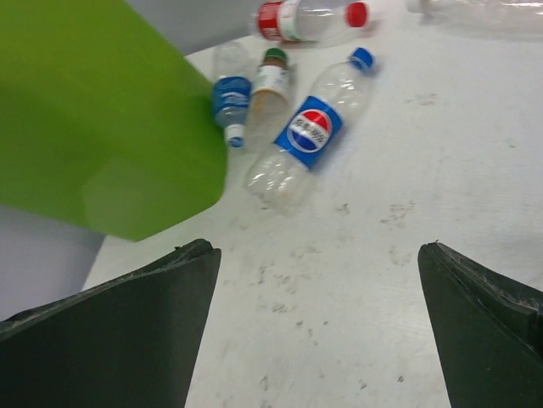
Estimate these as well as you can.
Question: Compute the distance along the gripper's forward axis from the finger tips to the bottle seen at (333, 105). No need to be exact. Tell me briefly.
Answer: Something like 30cm.

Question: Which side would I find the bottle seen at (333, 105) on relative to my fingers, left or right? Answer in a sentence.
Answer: The answer is right.

